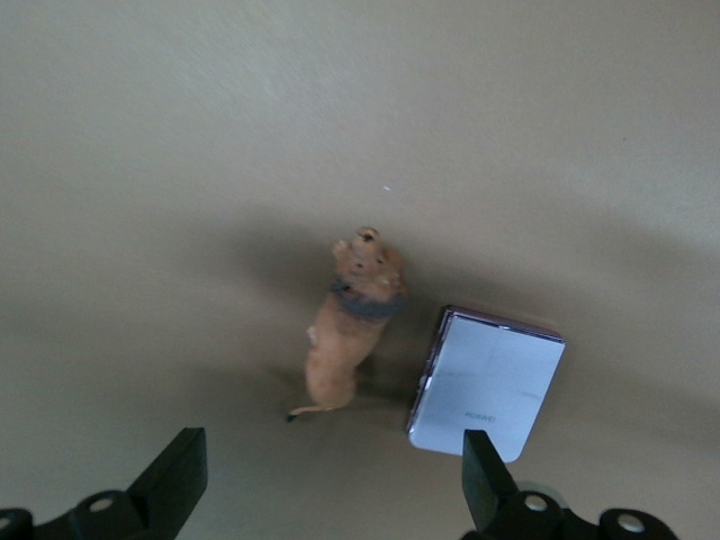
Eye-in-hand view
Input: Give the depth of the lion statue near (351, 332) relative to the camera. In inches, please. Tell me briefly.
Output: In camera coordinates, the lion statue near (351, 332) has a depth of 7.7in.
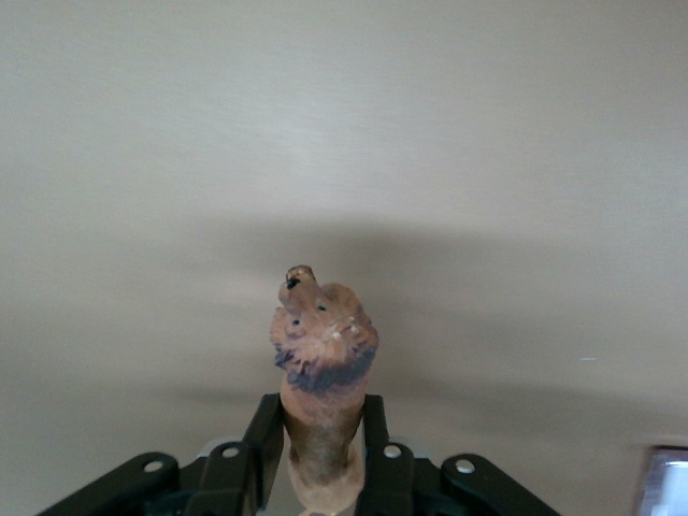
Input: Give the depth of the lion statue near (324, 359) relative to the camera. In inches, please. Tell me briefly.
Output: In camera coordinates, the lion statue near (324, 359) has a depth of 4.6in.
